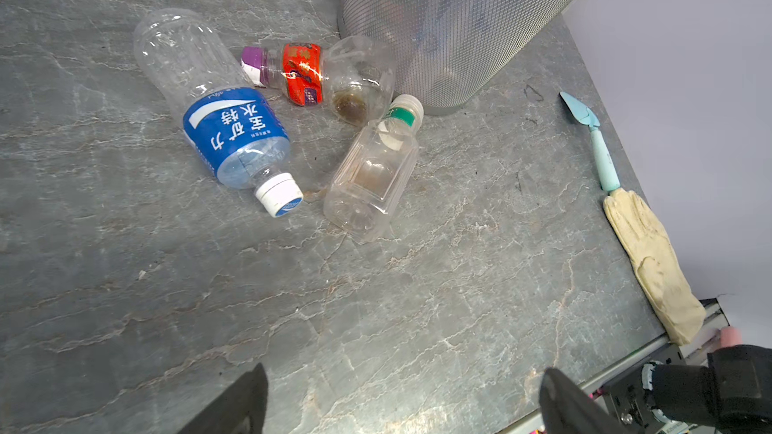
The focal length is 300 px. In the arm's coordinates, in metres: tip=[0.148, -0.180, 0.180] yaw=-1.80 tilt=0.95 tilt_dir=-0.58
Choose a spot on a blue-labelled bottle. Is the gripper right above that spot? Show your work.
Blue-labelled bottle: pixel (224, 121)
Where the gripper would land: (299, 371)
Error right in the picture ≈ -0.082 m
Error up in the picture ≈ 0.158 m
Picture right, in the arm's axes = (cos(yaw), sin(yaw)) = (cos(-1.80), sin(-1.80)) = (-0.227, -0.974)
Picture up, in the arm's axes = (-sin(yaw), cos(yaw)) = (0.974, -0.227)
Move = error right × picture right + error up × picture up = -0.082 × (-0.227, -0.974) + 0.158 × (0.974, -0.227) = (0.173, 0.044) m
Target = tip + move = (0.148, -0.180) + (0.173, 0.044) = (0.321, -0.136) m
Distance to move = √(0.173² + 0.044²) = 0.179 m
Lined up (within 0.02 m)? 0.179 ≥ 0.02, so no
